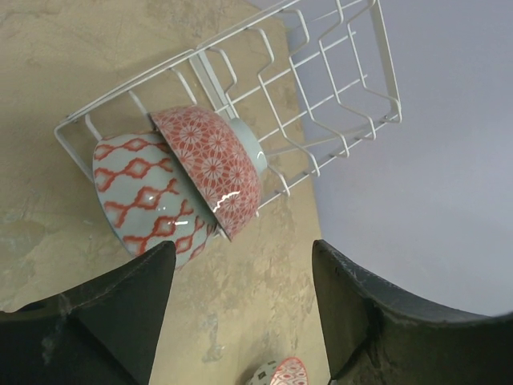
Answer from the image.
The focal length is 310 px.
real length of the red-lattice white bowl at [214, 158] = 0.09 m
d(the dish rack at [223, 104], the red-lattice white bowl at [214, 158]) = 0.23 m
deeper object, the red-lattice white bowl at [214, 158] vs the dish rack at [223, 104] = the dish rack
